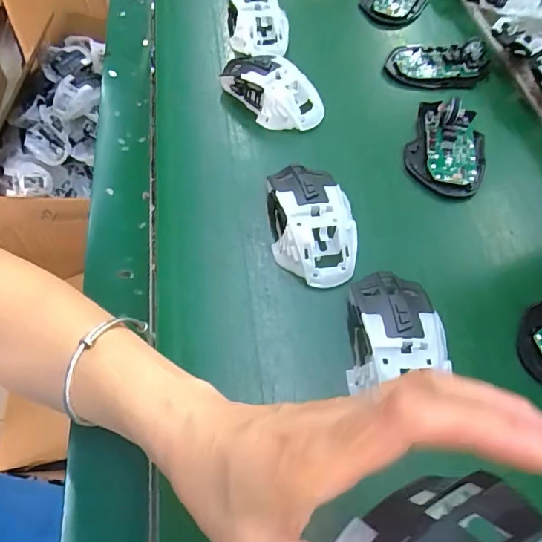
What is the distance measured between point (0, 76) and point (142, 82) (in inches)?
51.21

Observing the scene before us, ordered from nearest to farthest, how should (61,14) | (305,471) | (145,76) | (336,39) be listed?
(305,471)
(145,76)
(336,39)
(61,14)

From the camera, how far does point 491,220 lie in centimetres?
51.1

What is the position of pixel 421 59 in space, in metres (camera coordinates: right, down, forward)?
(0.166, -0.234, 0.494)

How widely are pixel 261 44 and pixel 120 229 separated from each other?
10.73 inches

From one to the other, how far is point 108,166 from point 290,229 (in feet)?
0.611

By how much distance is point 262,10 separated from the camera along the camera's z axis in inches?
19.34

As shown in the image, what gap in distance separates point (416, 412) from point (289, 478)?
1.99 inches

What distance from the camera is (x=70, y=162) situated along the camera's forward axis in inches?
34.34

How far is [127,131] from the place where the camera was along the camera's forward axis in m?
0.423

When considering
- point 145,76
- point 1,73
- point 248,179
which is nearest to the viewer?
point 248,179

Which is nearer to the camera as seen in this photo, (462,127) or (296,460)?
(296,460)

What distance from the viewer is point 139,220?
0.370 meters

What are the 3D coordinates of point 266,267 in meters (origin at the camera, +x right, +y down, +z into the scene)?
(-0.004, -0.003, 0.355)

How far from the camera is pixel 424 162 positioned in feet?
1.375

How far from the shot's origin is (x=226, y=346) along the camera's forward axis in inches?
12.94

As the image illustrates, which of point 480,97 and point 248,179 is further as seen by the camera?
point 480,97

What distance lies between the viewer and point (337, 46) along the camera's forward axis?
20.82 inches

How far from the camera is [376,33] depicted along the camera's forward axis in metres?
0.524

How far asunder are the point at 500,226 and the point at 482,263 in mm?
47

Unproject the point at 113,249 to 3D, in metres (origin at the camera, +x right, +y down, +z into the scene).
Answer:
(-0.126, -0.017, 0.359)

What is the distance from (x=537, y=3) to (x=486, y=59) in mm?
79

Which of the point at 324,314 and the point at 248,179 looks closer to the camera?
the point at 324,314
